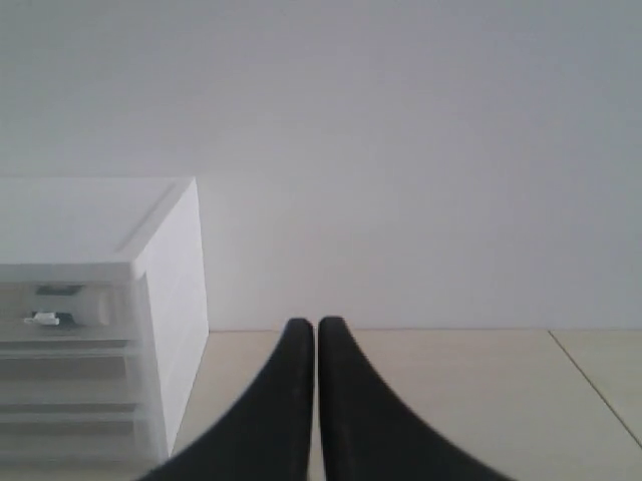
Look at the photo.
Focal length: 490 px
pixel of the cabinet = (90,302)
